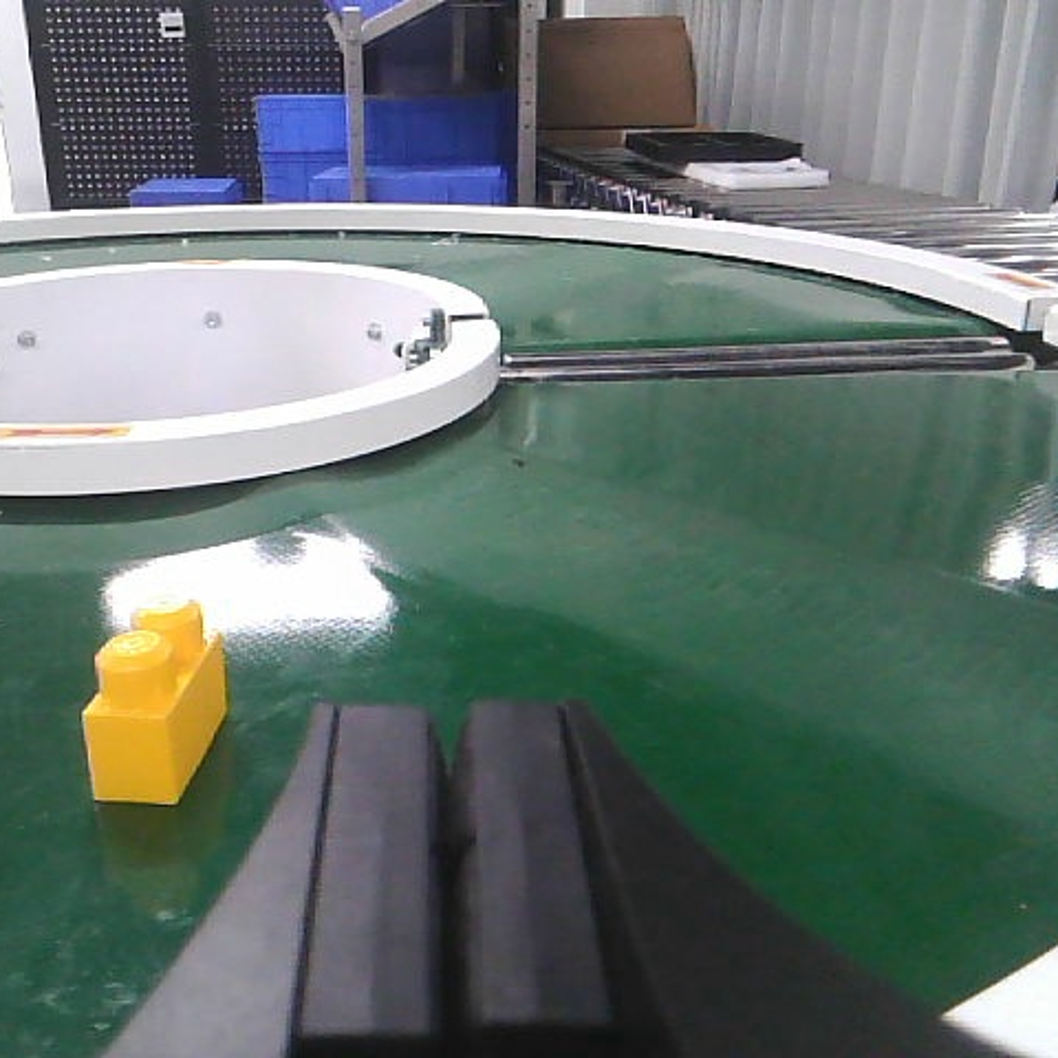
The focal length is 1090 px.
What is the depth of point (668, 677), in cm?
46.6
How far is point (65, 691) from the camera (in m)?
0.464
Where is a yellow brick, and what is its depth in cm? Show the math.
Position in the image: (155, 706)
Endpoints: (155, 609), (155, 803)
Size in pixels = 803 - 609 = 194 px
True size ≈ 6.9 cm
Distance from the camera = focal length * true size / size in pixels = 1090 * 6.9 / 194 = 38.8 cm
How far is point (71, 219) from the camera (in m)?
1.673
